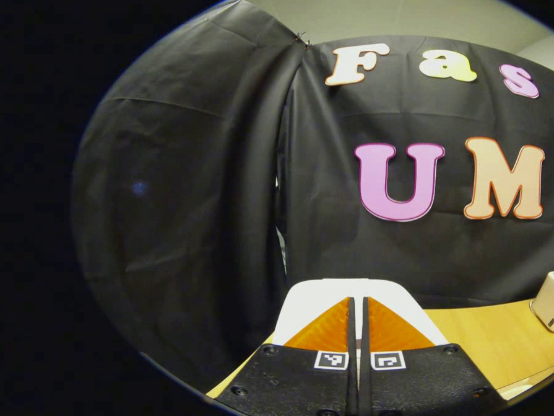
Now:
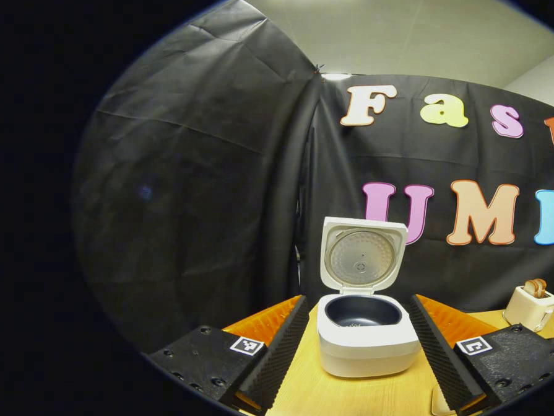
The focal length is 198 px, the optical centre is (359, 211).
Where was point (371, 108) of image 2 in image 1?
[360, 66]
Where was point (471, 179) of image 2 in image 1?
[489, 137]
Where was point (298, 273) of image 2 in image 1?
[283, 260]
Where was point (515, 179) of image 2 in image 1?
[538, 141]
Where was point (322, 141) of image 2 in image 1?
[303, 103]
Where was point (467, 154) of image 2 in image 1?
[481, 109]
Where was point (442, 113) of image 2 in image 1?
[445, 67]
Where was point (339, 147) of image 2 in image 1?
[325, 109]
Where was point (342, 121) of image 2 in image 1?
[327, 81]
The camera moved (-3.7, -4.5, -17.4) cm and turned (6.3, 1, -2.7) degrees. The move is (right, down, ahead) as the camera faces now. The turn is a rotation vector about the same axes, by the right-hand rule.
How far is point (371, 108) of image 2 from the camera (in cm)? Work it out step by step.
Same point in image 1: (360, 66)
Lens distortion: too large to triangulate
Estimated depth ≈ 90.2 cm
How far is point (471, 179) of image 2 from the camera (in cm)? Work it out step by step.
Same point in image 1: (489, 137)
Lens distortion: too large to triangulate
Estimated depth ≈ 72.2 cm
